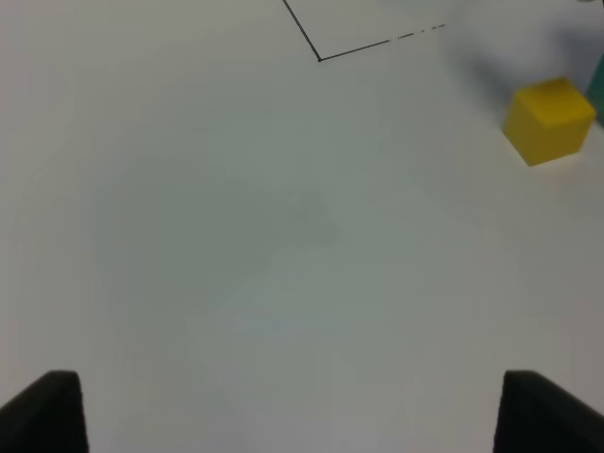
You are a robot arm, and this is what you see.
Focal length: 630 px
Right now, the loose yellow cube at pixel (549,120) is 0.35 m from the gripper tips.
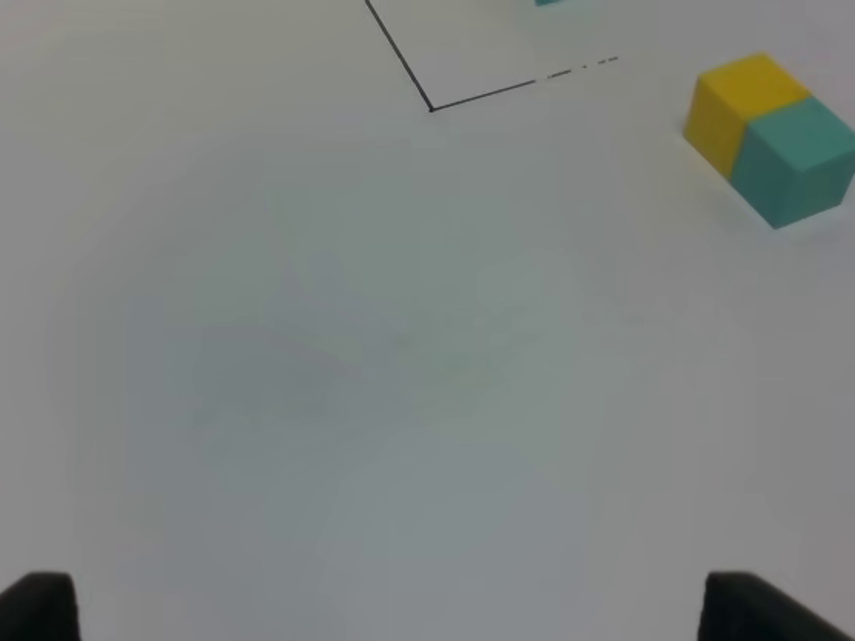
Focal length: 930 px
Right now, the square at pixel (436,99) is 0.43 m from the gripper tips.
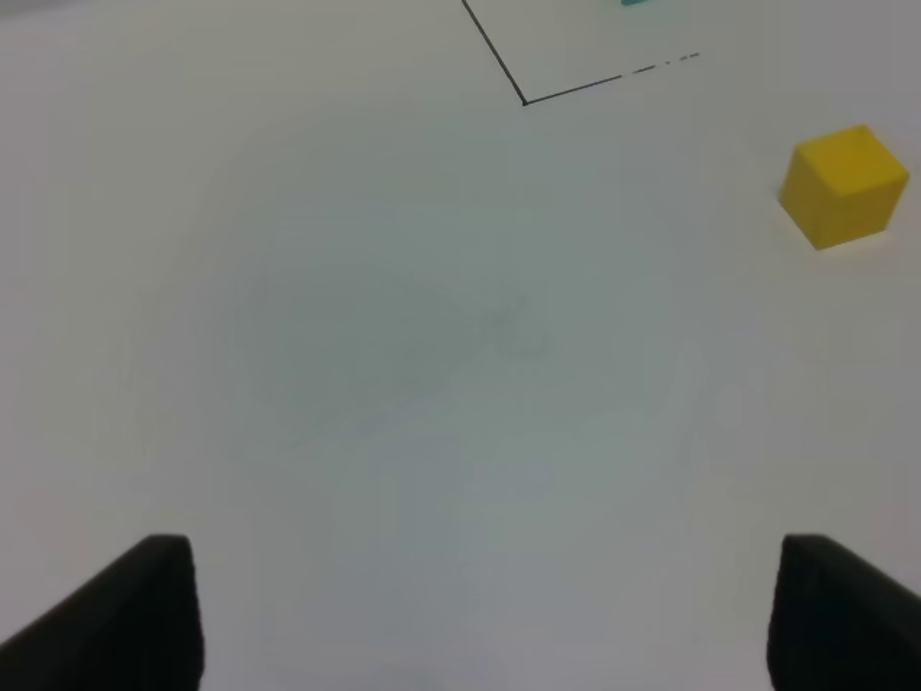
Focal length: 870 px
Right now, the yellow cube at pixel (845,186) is 0.35 m from the gripper tips.
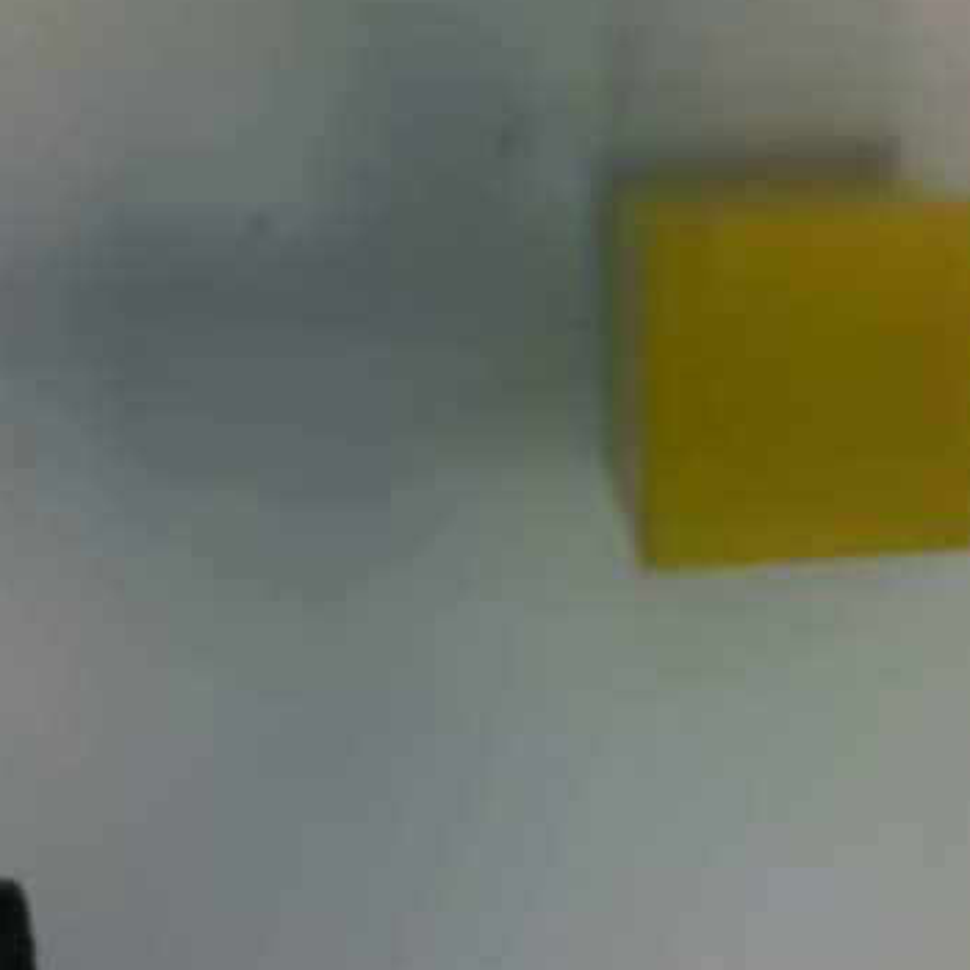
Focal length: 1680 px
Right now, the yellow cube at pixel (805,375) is 0.08 m from the gripper tips.
